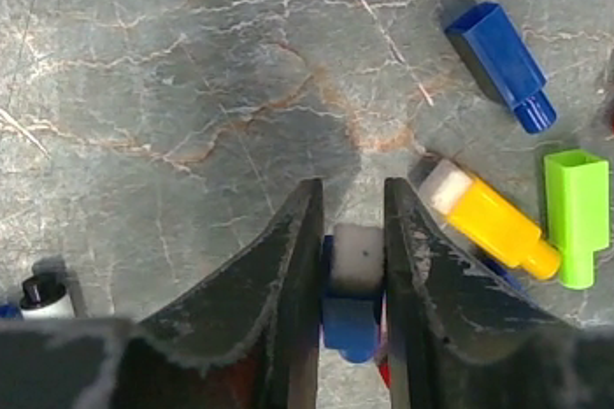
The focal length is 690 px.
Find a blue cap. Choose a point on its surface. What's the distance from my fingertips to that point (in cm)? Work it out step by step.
Where the fingertips would meet: at (352, 194), depth: about 14.9 cm
Blue cap: at (483, 35), depth: about 15.6 cm
Forward = object depth - fingertip depth = 15.6 - 14.9 = 0.7 cm
Right of the fingertips: about 2.9 cm
Down from the fingertips: about -3.5 cm
Total distance = sqrt(forward^2 + right^2 + down^2) = sqrt(0.7^2 + 2.9^2 + (-3.5)^2) = 4.6 cm
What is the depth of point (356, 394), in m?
0.179
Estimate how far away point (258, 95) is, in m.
0.158
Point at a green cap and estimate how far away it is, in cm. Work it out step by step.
Location: (576, 176)
Opposite edges: (575, 149), (579, 288)
Apparent span = sqrt((579 - 575)^2 + (288 - 149)^2) = 139 px
True span: about 3.6 cm
Distance = focal length * true span / apparent span = 690 * 3.6 / 139 = 17.9 cm
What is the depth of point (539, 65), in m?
0.174
